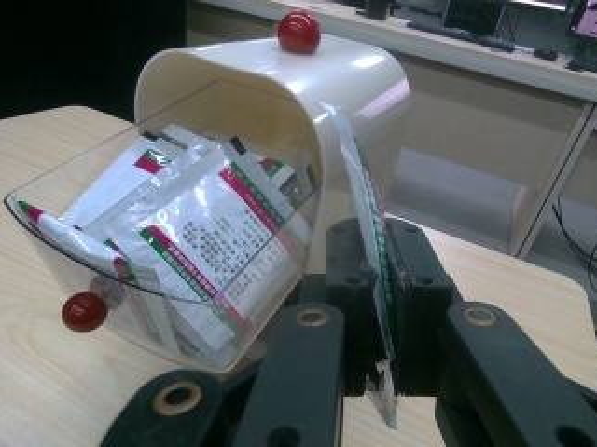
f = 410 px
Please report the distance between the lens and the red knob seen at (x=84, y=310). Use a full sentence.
The distance between the camera and the red knob seen at (x=84, y=310) comes out to 17.7 cm.
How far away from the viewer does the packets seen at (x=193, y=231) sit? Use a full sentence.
The distance between the lens and the packets seen at (x=193, y=231) is 18.0 cm.
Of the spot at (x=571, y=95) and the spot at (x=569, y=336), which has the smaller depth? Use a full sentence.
In the depth comparison of the spot at (x=571, y=95) and the spot at (x=569, y=336), the closer one is the spot at (x=569, y=336).
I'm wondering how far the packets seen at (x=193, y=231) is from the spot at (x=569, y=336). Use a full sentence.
The vector from the spot at (x=569, y=336) to the packets seen at (x=193, y=231) has a length of 36.8 cm.
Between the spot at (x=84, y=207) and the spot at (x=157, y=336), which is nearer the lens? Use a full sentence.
Between the spot at (x=157, y=336) and the spot at (x=84, y=207), the one closer to the camera is the spot at (x=157, y=336).
